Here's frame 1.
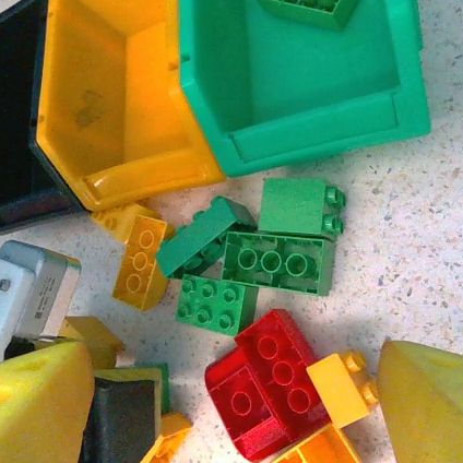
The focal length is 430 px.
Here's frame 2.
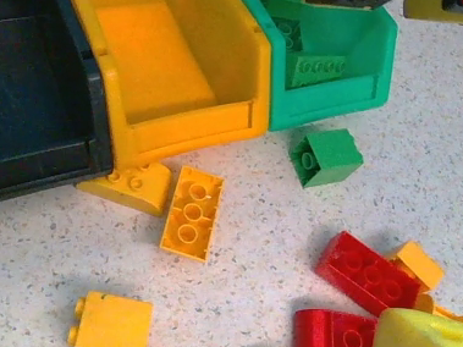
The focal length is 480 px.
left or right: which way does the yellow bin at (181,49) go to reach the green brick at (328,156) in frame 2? right
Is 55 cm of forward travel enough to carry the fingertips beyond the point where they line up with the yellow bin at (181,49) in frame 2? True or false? true
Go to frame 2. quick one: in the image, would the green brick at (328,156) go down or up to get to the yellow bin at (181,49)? up
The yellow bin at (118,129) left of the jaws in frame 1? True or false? true
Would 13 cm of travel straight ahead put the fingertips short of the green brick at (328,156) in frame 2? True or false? true
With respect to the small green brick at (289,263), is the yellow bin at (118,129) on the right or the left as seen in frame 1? left
